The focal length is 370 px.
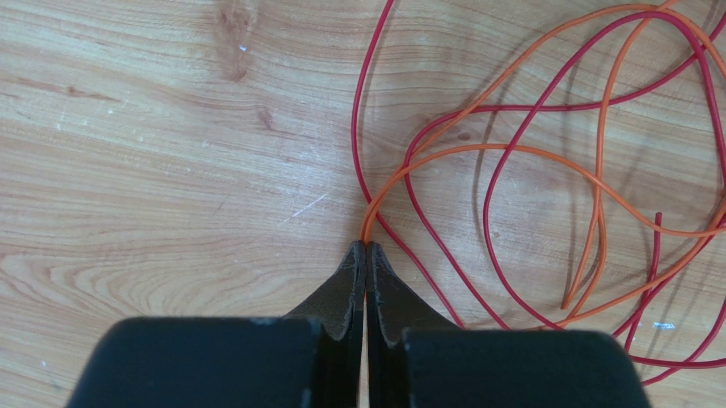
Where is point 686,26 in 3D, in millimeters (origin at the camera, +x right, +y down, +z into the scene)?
(110, -63, 126)

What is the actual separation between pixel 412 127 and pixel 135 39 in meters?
0.108

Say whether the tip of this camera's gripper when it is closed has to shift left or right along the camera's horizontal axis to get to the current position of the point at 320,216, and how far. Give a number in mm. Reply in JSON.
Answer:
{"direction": "left", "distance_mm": 19}

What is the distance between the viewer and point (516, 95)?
0.135 metres

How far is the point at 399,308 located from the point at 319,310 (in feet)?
0.059

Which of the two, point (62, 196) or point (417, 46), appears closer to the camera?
point (417, 46)

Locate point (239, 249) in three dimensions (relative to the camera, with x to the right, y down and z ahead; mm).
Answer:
(-55, 18, 155)

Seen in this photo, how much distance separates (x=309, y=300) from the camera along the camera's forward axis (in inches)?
3.49

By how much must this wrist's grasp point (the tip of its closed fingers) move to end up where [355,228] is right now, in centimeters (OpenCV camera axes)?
(-0.5, -1.0, 0.2)

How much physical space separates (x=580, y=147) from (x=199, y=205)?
15.2 centimetres

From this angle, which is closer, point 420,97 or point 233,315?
point 420,97

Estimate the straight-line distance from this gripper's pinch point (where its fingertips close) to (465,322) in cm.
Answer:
5.4

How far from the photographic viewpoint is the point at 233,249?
0.156 metres

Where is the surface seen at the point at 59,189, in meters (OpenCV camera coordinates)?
(-0.129, -0.007, 0.152)

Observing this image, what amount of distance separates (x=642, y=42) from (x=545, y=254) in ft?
0.276

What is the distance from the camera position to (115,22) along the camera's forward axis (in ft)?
0.442

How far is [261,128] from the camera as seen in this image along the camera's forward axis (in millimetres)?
142

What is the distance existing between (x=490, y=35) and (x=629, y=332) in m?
0.137

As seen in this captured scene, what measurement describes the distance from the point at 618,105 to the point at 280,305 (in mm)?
156

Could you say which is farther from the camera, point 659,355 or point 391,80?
point 659,355

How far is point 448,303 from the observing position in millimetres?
157

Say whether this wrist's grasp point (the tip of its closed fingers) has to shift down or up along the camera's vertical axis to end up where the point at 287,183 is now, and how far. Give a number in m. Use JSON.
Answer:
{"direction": "up", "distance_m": 0.028}

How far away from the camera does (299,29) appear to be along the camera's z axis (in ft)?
0.435

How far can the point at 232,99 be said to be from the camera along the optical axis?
5.51 inches

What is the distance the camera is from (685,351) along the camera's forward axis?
0.158 meters
